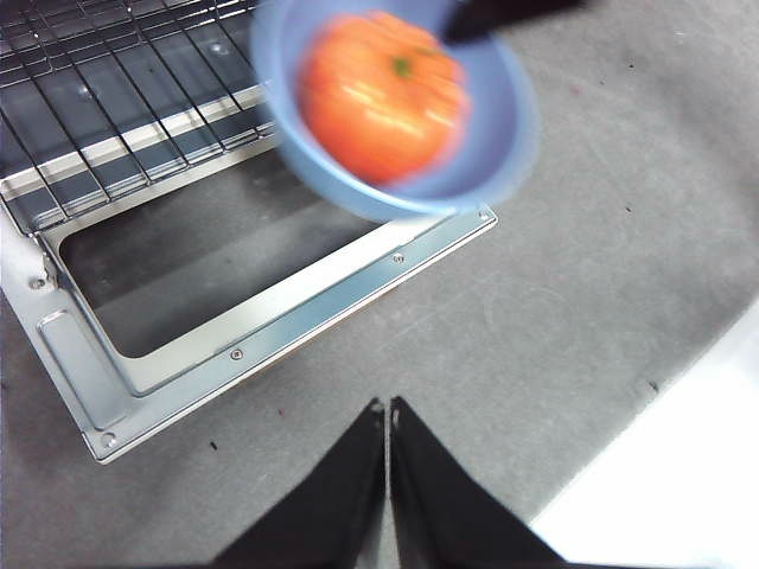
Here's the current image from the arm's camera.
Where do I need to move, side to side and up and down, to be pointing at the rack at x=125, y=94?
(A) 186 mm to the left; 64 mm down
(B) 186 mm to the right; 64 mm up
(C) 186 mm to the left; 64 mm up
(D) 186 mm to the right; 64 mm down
(C) 186 mm to the left; 64 mm up
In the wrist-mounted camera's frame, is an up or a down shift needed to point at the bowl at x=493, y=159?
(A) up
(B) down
(A) up
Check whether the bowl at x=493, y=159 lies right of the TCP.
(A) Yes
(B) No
(A) Yes
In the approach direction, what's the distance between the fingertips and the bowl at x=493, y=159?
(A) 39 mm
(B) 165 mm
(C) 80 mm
(B) 165 mm
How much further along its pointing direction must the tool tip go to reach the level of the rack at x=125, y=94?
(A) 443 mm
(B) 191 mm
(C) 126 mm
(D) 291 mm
(D) 291 mm
